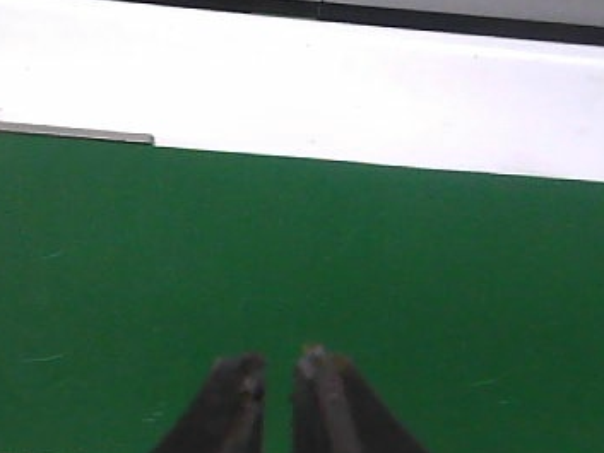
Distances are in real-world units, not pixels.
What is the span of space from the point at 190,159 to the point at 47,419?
131mm

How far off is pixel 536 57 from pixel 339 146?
15.9cm

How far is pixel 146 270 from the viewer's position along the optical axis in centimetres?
32.2

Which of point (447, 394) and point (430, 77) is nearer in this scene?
point (447, 394)

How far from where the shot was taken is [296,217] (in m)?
0.347

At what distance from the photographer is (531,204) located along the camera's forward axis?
1.191 feet

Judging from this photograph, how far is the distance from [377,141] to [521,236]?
5.87 inches

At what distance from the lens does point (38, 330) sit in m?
0.300

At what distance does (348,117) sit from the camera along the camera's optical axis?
0.493 m

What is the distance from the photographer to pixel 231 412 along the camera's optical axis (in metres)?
0.097

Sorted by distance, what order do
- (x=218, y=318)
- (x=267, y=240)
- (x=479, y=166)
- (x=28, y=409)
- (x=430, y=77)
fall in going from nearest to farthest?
(x=28, y=409), (x=218, y=318), (x=267, y=240), (x=479, y=166), (x=430, y=77)

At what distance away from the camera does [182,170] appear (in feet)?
1.175

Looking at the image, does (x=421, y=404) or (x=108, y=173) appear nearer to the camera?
(x=421, y=404)

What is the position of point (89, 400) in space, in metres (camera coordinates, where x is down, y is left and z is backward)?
(0.059, 0.072, -0.284)

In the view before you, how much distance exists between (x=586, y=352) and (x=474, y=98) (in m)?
0.234

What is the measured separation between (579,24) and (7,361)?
43.1cm

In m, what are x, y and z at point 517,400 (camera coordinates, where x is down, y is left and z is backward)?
(0.061, -0.076, -0.300)

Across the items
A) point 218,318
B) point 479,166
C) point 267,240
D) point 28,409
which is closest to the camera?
point 28,409

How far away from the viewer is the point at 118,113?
1.565 ft

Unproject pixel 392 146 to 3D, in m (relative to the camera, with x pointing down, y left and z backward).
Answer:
(-0.046, -0.052, -0.480)

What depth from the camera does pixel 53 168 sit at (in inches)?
13.85

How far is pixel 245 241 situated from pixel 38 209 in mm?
85

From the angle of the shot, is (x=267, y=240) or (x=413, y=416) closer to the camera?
(x=413, y=416)
